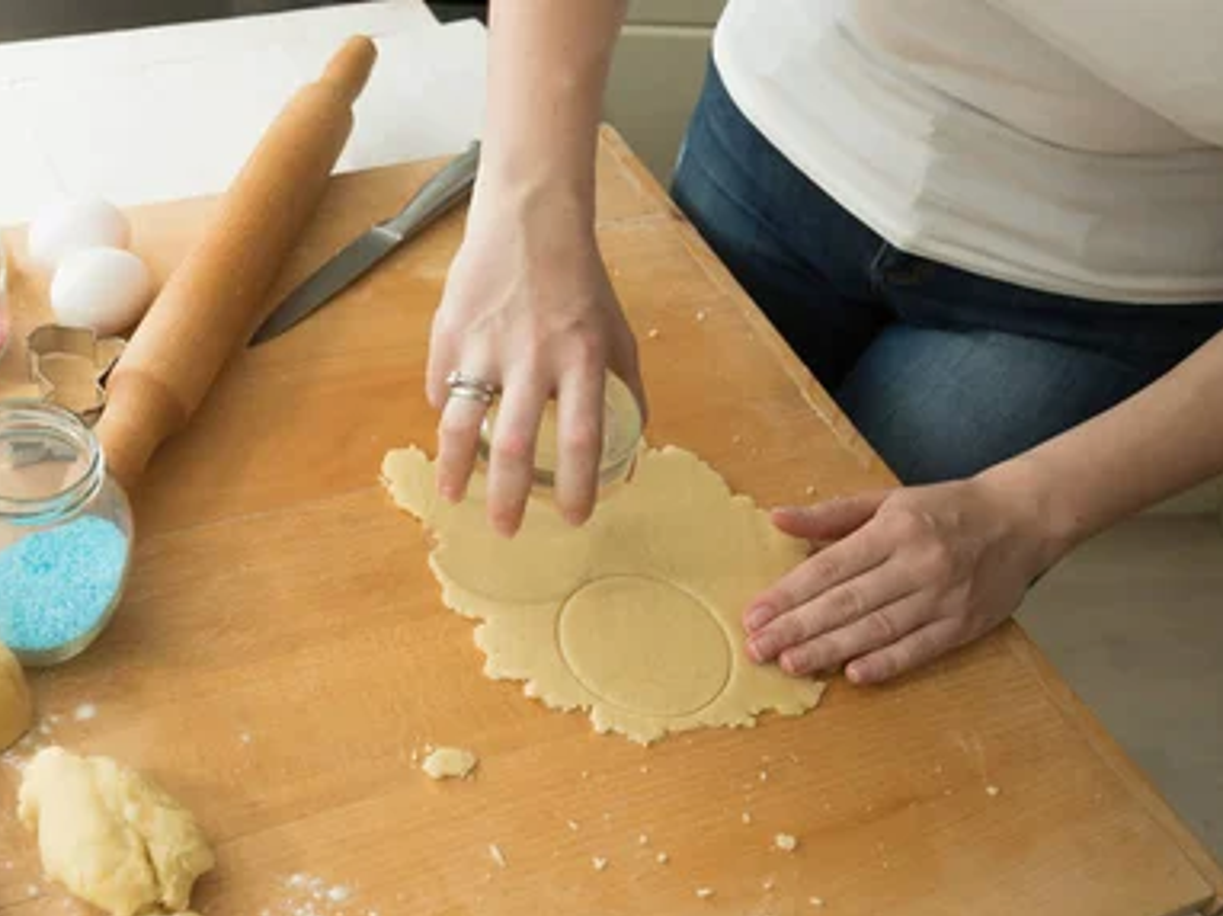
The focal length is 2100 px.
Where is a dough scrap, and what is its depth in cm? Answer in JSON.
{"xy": [619, 597], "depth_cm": 113.8}
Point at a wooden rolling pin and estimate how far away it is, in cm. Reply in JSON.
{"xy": [228, 270], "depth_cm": 120.1}
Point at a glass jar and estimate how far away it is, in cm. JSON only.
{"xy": [30, 530], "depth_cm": 102.1}
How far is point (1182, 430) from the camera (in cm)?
114.6
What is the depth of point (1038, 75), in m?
1.157
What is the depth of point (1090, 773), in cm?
109.7
